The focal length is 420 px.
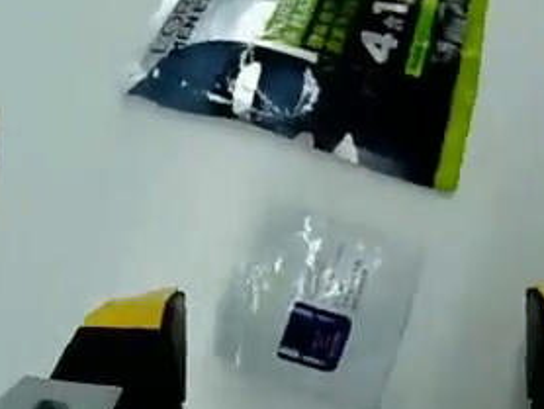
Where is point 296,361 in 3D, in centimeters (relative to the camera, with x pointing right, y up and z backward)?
(0.7, -5.8, -14.5)

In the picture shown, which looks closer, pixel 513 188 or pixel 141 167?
pixel 513 188

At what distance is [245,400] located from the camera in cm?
14.5

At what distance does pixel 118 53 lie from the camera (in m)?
0.189

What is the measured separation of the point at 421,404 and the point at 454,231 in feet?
0.221

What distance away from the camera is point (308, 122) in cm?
16.2

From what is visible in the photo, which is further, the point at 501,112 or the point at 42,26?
the point at 42,26

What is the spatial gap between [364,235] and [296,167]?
0.037 m

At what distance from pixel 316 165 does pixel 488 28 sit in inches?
4.12

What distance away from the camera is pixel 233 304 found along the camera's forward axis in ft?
0.504

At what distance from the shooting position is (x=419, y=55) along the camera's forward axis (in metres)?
0.160

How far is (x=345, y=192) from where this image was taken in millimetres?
156

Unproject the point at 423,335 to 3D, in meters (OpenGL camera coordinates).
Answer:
(0.052, -0.050, -0.139)

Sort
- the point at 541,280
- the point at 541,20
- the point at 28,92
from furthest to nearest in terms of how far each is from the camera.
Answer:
the point at 28,92, the point at 541,20, the point at 541,280

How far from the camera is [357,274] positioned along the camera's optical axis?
0.148m

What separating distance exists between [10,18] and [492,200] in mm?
297

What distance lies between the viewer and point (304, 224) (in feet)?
0.512

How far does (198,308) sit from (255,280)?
25mm

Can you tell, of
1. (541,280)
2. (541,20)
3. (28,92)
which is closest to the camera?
(541,280)

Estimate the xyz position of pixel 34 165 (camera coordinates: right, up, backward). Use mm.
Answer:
(-120, 13, -184)

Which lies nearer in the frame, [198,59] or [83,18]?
[198,59]

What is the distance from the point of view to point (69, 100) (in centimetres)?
18.9

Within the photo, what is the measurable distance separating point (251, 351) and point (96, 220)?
85 mm
